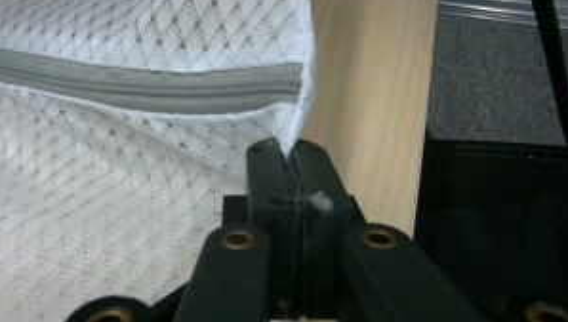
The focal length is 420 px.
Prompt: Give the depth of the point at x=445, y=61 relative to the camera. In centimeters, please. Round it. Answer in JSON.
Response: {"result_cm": 80}

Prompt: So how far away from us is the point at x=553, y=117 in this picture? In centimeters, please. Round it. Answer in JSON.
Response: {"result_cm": 75}

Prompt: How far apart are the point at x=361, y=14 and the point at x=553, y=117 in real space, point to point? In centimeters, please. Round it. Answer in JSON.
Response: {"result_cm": 73}

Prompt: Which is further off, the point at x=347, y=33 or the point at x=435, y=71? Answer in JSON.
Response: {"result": "point at x=435, y=71"}

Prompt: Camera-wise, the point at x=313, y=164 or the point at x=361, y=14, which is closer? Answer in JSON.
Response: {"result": "point at x=313, y=164"}

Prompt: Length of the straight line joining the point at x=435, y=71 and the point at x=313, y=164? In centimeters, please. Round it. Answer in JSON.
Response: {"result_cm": 77}

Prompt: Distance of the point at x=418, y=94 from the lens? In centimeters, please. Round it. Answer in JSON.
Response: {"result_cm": 15}

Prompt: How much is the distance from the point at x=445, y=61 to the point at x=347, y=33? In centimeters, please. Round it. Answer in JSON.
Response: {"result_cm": 71}

